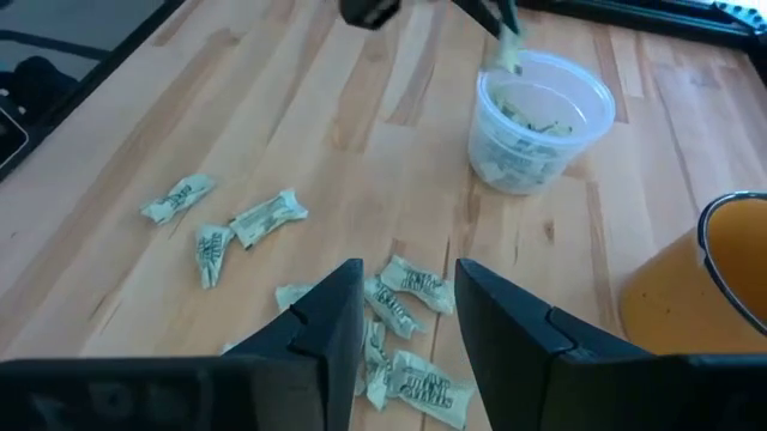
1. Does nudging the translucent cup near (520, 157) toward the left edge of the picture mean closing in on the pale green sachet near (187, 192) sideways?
yes
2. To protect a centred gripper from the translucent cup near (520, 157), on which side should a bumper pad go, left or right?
right
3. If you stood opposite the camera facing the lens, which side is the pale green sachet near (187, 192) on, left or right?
right
